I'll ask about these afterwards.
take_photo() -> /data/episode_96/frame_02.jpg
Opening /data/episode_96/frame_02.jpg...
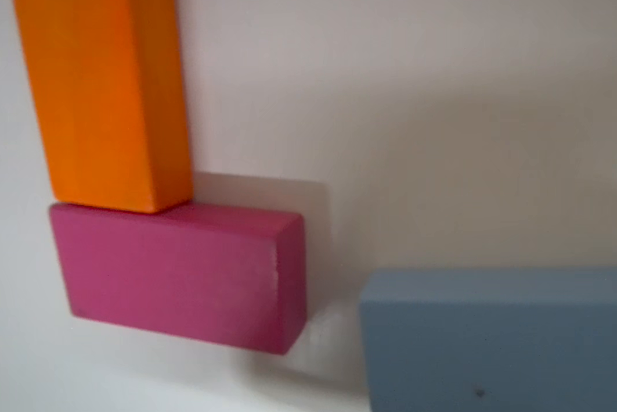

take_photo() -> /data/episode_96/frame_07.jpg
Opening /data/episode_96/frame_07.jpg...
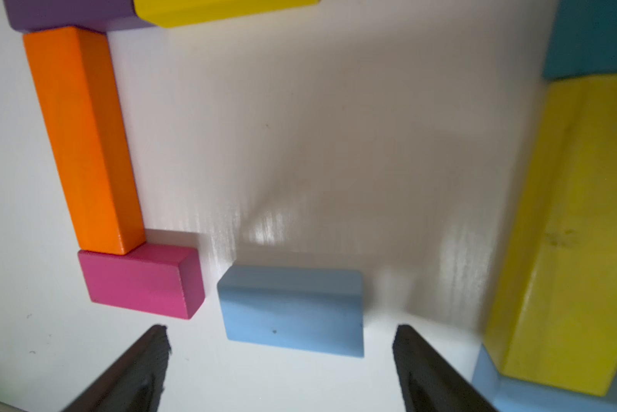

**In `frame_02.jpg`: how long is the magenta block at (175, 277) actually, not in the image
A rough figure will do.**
The physical length of the magenta block at (175, 277) comes to roughly 0.06 meters.

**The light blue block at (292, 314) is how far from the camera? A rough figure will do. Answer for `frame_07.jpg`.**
Looking through the camera, the light blue block at (292, 314) is about 0.10 meters away.

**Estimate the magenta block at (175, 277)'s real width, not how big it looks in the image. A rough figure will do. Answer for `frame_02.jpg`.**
Measured across, the magenta block at (175, 277) comes to 0.03 meters.

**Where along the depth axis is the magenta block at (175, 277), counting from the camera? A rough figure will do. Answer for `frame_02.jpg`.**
The depth of the magenta block at (175, 277) is 0.09 meters.

